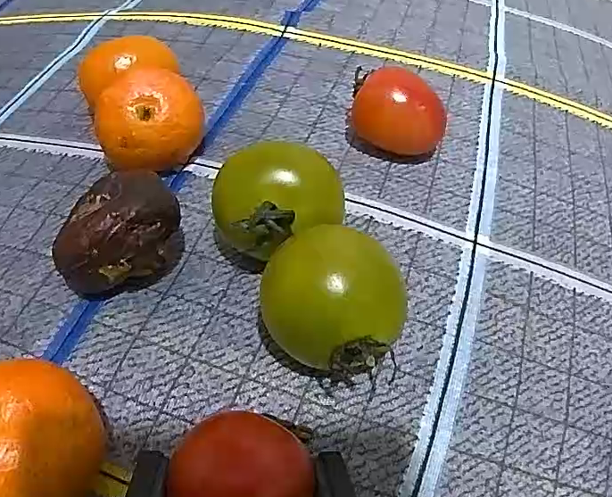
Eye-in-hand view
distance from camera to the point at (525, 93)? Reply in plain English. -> That's 24.0 cm.
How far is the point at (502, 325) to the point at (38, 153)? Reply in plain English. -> I get 18.1 cm.
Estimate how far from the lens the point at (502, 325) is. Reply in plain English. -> That's 15.5 cm.
